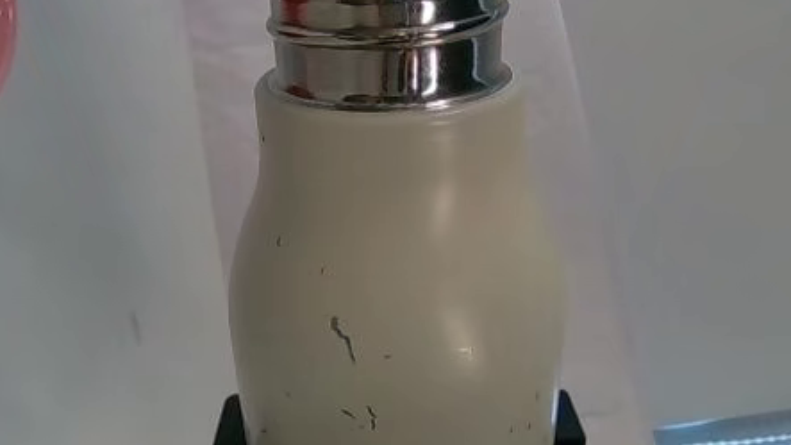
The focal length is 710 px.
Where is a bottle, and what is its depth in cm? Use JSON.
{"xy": [397, 292], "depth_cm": 12.1}
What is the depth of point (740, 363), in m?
0.715
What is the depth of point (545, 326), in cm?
13.6
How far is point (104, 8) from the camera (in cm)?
40.6
